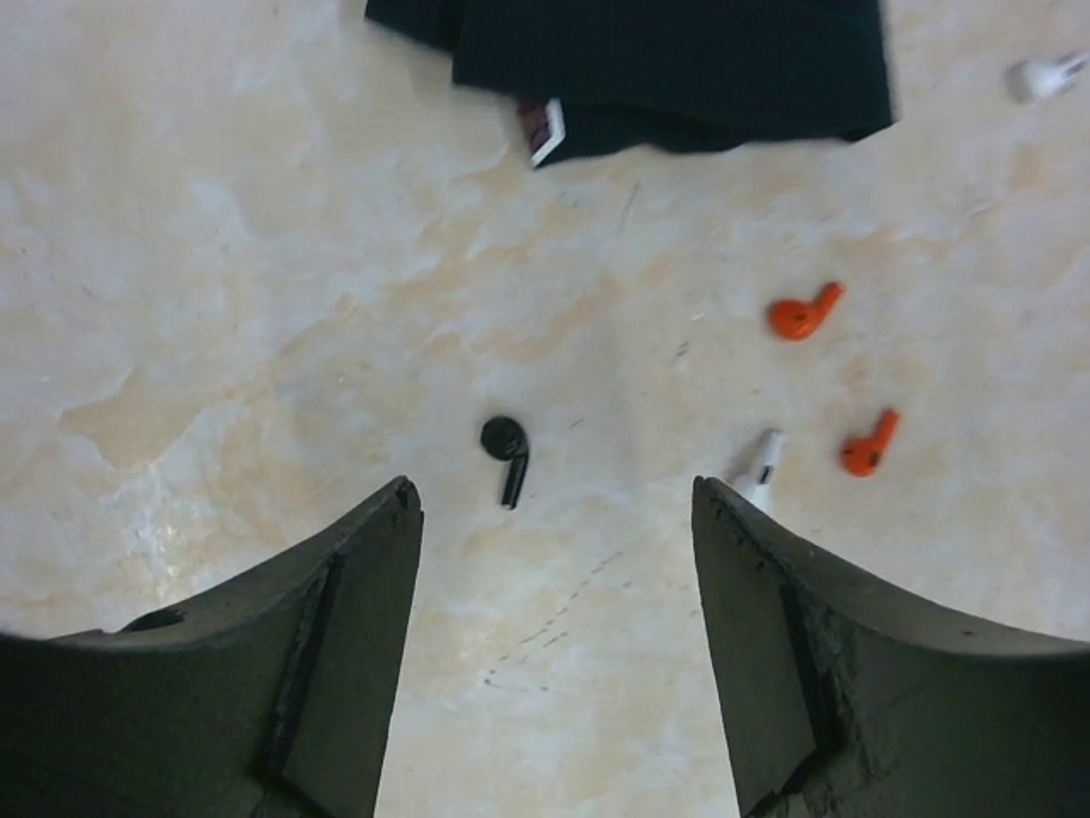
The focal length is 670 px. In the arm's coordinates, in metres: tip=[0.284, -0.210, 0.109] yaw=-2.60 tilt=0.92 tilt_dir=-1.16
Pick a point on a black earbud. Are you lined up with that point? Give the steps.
Black earbud: at (506, 445)
Where the gripper would land if it went straight down: (518, 472)
Gap right in the picture ≈ -0.005 m
Gap up in the picture ≈ 0.010 m
Picture right, in the arm's axes = (cos(yaw), sin(yaw)) = (cos(-2.60), sin(-2.60)) = (-0.857, -0.516)
Picture up, in the arm's axes = (-sin(yaw), cos(yaw)) = (0.516, -0.857)
Move = gap right × picture right + gap up × picture up = -0.005 × (-0.857, -0.516) + 0.010 × (0.516, -0.857) = (0.009, -0.006) m
Target = tip + move = (0.284, -0.210) + (0.009, -0.006) = (0.293, -0.216) m
Distance to move = √(0.009² + (-0.006)²) = 0.011 m
Lined up (within 0.02 m)? 0.011 < 0.02, so yes
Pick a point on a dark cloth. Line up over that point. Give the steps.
Dark cloth: at (683, 58)
Where the gripper would land if it went straight down: (518, 472)
Gap right in the picture ≈ 0.047 m
Gap up in the picture ≈ 0.130 m
Picture right, in the arm's axes = (cos(yaw), sin(yaw)) = (cos(-2.60), sin(-2.60)) = (-0.857, -0.516)
Picture up, in the arm's axes = (-sin(yaw), cos(yaw)) = (0.516, -0.857)
Move = gap right × picture right + gap up × picture up = 0.047 × (-0.857, -0.516) + 0.130 × (0.516, -0.857) = (0.027, -0.136) m
Target = tip + move = (0.284, -0.210) + (0.027, -0.136) = (0.311, -0.346) m
Distance to move = √(0.027² + (-0.136)²) = 0.139 m
Lined up to begin with (within 0.02 m)? 0.139 ≥ 0.02, so no
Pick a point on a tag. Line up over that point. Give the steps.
Tag: at (542, 126)
Where the gripper would land if it went straight down: (518, 472)
Gap right in the picture ≈ 0.006 m
Gap up in the picture ≈ 0.117 m
Picture right, in the arm's axes = (cos(yaw), sin(yaw)) = (cos(-2.60), sin(-2.60)) = (-0.857, -0.516)
Picture up, in the arm's axes = (-sin(yaw), cos(yaw)) = (0.516, -0.857)
Move = gap right × picture right + gap up × picture up = 0.006 × (-0.857, -0.516) + 0.117 × (0.516, -0.857) = (0.055, -0.103) m
Target = tip + move = (0.284, -0.210) + (0.055, -0.103) = (0.339, -0.313) m
Distance to move = √(0.055² + (-0.103)²) = 0.117 m
Lined up to begin with (within 0.02 m)? 0.117 ≥ 0.02, so no
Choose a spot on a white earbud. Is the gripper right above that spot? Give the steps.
White earbud: at (760, 466)
Where the gripper would land if it went straight down: (518, 472)
Gap right in the picture ≈ 0.088 m
Gap up in the picture ≈ 0.002 m
Picture right, in the arm's axes = (cos(yaw), sin(yaw)) = (cos(-2.60), sin(-2.60)) = (-0.857, -0.516)
Picture up, in the arm's axes = (-sin(yaw), cos(yaw)) = (0.516, -0.857)
Move = gap right × picture right + gap up × picture up = 0.088 × (-0.857, -0.516) + 0.002 × (0.516, -0.857) = (-0.074, -0.047) m
Target = tip + move = (0.284, -0.210) + (-0.074, -0.047) = (0.210, -0.257) m
Distance to move = √((-0.074)² + (-0.047)²) = 0.088 m
Lined up (within 0.02 m)? 0.088 ≥ 0.02, so no
